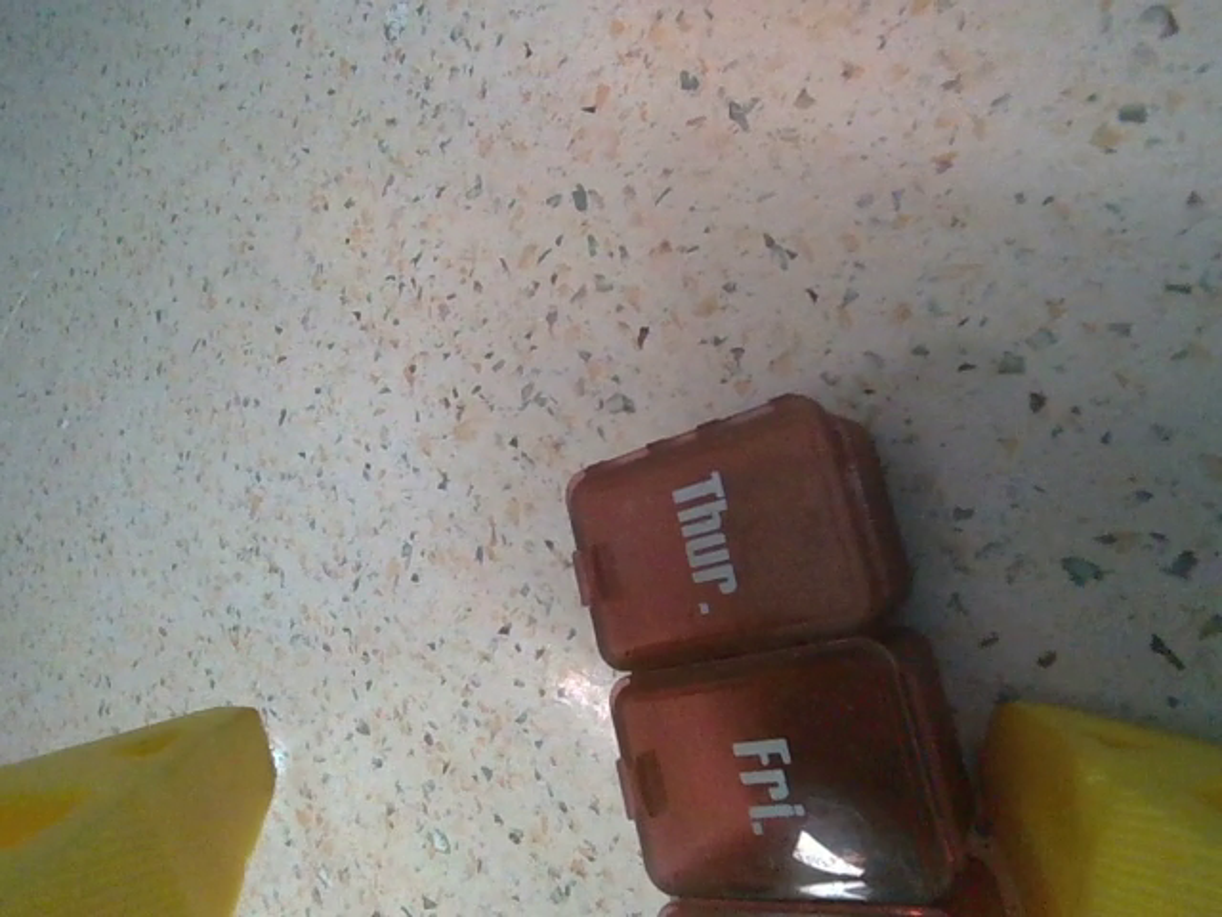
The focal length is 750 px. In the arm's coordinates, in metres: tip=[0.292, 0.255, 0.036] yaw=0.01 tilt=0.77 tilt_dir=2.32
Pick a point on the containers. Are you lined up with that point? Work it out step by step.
Containers: pixel (736, 554)
Where the gripper would land if lowered vertically: (650, 732)
Gap right in the image ≈ 0.012 m
Gap up in the image ≈ 0.024 m
Image right, in the arm's axes = (cos(yaw), sin(yaw)) = (cos(0.01), sin(0.01)) = (1.000, 0.010)
Image up, in the arm's axes = (-sin(yaw), cos(yaw)) = (-0.010, 1.000)
Move = gap right * image right + gap up * image up = 0.012 * (1.000, 0.010) + 0.024 * (-0.010, 1.000) = (0.012, 0.024) m
Goal = tip + move = (0.292, 0.255) + (0.012, 0.024) = (0.304, 0.279) m
Distance to move = sqrt(0.012^2 + 0.024^2) = 0.027 m
Lined up (within 0.02 m)? 0.027 >= 0.02, so no
